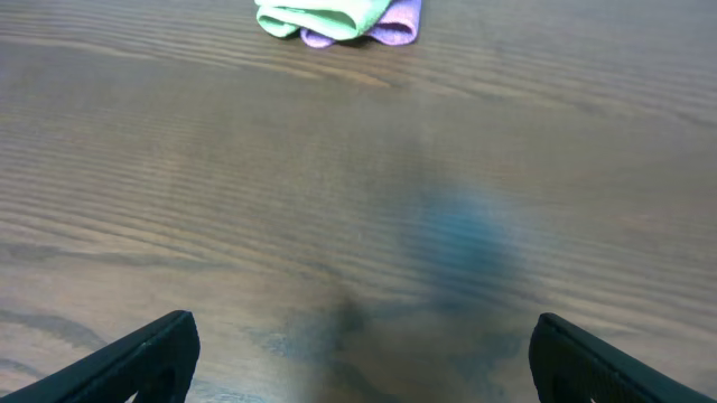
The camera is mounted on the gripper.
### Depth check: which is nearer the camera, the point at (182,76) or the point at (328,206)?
the point at (328,206)

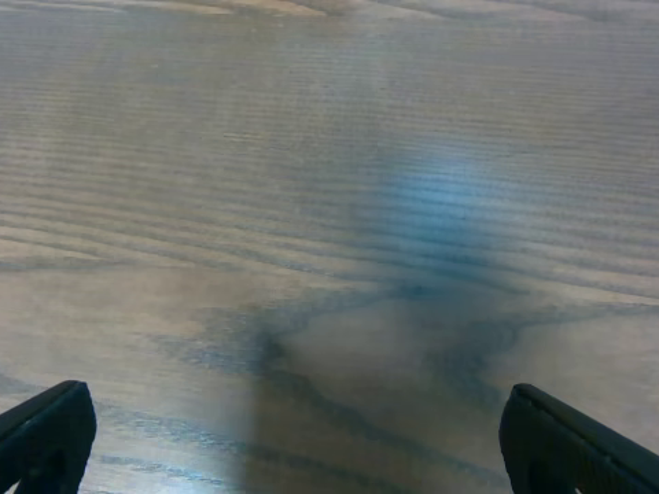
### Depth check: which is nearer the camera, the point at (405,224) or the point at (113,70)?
the point at (405,224)

